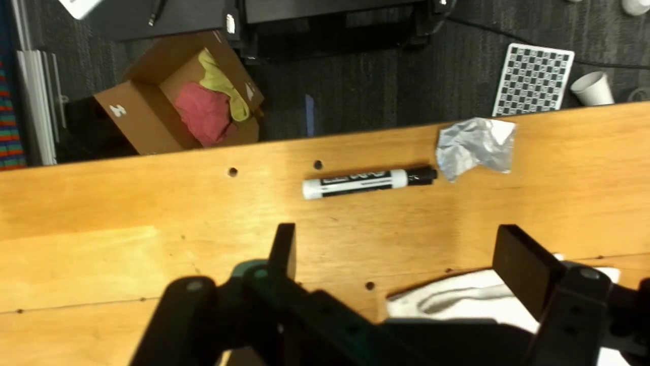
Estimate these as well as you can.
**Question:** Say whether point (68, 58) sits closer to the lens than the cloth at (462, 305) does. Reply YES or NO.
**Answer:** NO

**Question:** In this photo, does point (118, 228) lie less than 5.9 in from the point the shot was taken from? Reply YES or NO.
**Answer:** NO

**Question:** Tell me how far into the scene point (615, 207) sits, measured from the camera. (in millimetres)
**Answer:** 347 mm

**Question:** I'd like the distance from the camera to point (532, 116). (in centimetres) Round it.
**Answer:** 33 cm

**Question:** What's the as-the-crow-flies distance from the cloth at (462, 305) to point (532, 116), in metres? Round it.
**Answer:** 0.19 m

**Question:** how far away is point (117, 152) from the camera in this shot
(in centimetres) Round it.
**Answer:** 112 cm

